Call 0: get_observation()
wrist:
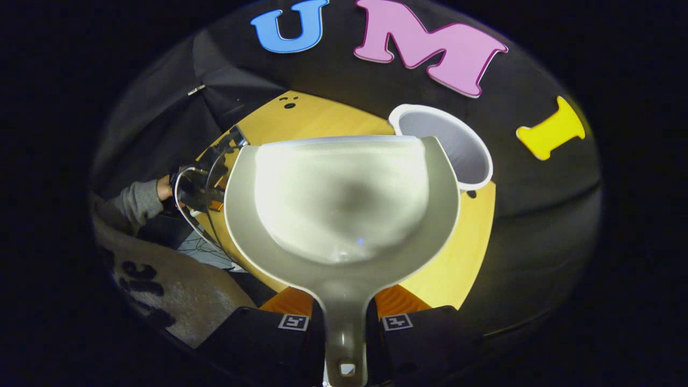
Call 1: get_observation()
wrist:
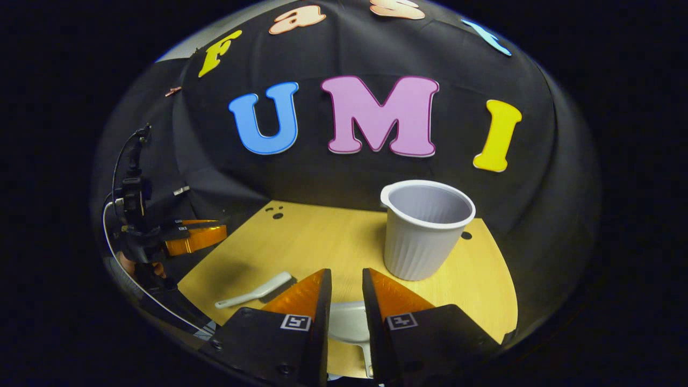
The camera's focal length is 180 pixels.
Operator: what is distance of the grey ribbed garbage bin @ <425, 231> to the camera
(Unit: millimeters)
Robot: ~278 mm
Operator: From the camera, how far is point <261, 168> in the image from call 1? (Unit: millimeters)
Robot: ~641 mm
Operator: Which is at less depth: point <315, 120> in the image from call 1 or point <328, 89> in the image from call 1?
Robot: point <328, 89> in the image from call 1
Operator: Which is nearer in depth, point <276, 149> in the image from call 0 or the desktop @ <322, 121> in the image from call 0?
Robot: point <276, 149> in the image from call 0
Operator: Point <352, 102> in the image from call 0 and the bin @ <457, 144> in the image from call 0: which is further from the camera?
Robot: point <352, 102> in the image from call 0
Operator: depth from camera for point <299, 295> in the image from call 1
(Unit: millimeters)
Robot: ~109 mm
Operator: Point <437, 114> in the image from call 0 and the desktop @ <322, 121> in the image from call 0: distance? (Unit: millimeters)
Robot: ~382 mm
